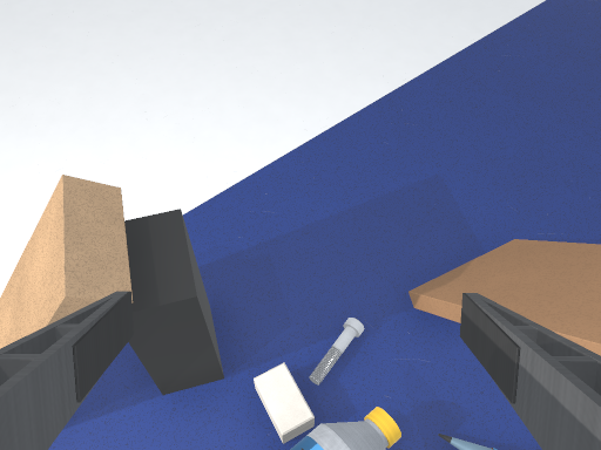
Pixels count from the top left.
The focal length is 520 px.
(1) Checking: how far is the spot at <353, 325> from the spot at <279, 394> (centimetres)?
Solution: Roughly 9.8 cm
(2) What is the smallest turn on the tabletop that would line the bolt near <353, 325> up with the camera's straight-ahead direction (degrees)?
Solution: Roughly 37°
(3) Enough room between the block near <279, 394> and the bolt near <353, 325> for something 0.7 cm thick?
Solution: Yes
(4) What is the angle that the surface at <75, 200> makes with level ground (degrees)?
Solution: Roughly 37°
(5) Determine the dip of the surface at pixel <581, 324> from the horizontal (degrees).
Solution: Roughly 49°
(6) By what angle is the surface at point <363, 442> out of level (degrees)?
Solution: Roughly 35°
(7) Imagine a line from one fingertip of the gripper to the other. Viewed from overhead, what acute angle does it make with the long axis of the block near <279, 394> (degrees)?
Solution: Roughly 61°
